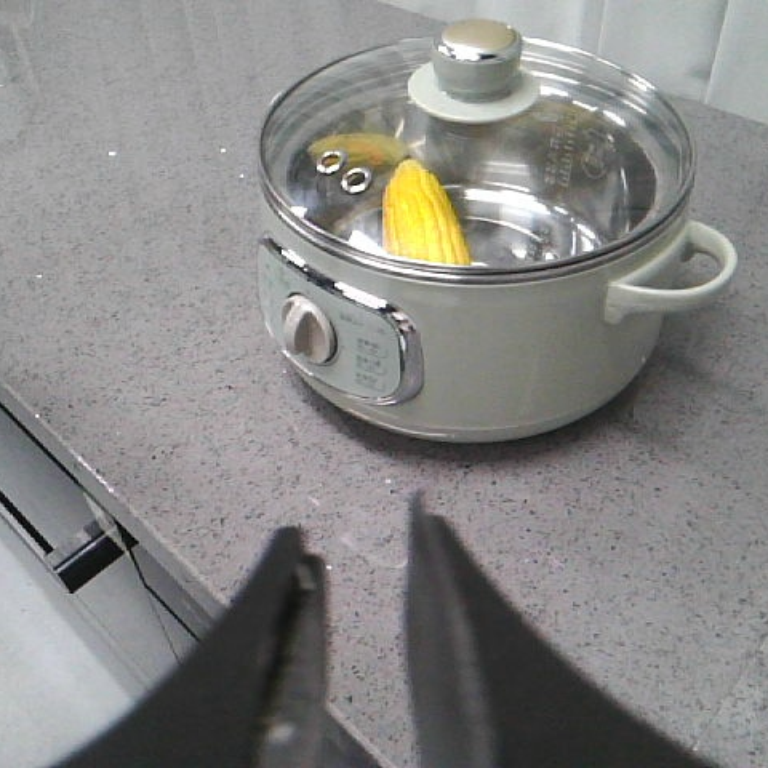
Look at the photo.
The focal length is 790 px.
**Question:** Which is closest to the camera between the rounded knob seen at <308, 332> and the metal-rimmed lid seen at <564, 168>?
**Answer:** The rounded knob.

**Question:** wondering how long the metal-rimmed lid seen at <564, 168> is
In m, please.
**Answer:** 0.230 m.

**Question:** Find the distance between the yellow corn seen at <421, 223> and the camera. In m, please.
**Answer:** 0.462 m.

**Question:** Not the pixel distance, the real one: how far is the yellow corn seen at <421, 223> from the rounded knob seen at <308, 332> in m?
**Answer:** 0.104 m.

